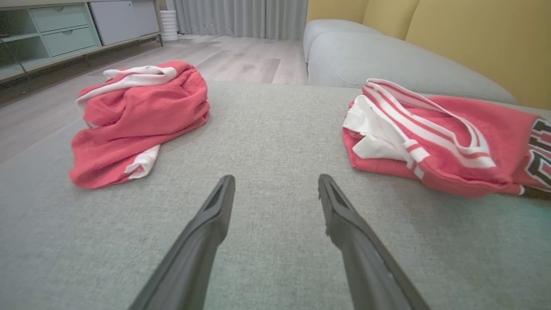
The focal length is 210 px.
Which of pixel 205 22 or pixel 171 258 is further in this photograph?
pixel 205 22

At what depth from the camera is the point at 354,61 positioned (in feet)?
2.25

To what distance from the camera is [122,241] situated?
148 mm

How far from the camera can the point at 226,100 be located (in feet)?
1.07

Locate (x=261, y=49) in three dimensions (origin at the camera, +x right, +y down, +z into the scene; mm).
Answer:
(-179, -1407, 2554)

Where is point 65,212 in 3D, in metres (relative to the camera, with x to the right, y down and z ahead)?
(-0.172, 0.039, 0.163)

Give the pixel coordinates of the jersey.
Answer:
(452,137)

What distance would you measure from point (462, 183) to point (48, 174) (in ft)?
1.15

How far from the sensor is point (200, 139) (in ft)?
0.77

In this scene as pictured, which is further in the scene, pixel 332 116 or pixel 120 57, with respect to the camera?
pixel 120 57

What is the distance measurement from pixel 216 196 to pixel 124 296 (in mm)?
101

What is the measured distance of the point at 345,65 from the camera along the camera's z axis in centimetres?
67.1

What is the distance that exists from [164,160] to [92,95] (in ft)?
0.34

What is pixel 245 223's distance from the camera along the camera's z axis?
0.16 metres

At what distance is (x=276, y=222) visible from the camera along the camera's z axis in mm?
161

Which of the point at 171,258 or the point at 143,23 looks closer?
the point at 171,258

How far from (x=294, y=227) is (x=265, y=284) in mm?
44

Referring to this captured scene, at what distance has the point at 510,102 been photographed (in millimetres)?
556
